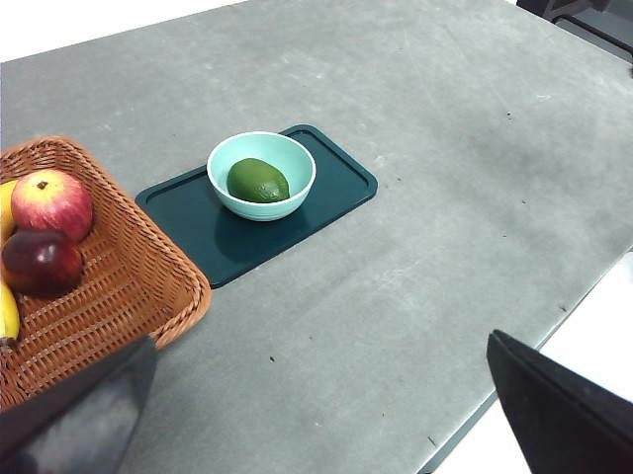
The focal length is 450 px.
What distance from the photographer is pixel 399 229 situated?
1.768 ft

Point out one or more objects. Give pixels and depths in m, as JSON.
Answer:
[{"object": "round teal ceramic bowl", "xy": [261, 210], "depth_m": 0.482}, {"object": "woven brown wicker basket", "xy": [100, 286], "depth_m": 0.439}, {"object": "dark rectangular tray", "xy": [336, 189], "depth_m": 0.568}]

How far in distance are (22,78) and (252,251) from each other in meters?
0.46

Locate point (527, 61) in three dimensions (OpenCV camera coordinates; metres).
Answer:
(0.371, -0.322, 0.825)

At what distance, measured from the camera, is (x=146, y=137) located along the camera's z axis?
1.959ft

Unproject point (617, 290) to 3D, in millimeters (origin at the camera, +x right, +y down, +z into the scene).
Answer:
(335, 61, 514)

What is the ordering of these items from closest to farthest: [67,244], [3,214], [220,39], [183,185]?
[67,244] < [3,214] < [183,185] < [220,39]

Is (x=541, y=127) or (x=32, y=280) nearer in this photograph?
(x=32, y=280)

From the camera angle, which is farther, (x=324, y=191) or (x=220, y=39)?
(x=220, y=39)

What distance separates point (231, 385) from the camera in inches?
15.86

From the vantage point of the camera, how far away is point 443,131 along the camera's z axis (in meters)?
0.67

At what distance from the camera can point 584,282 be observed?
1.695ft

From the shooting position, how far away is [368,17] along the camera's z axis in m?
0.87

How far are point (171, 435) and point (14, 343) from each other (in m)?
0.15

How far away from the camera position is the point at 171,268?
1.345 feet

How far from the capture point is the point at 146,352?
11.7 centimetres

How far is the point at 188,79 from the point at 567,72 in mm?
659

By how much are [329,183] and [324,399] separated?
27.4 centimetres
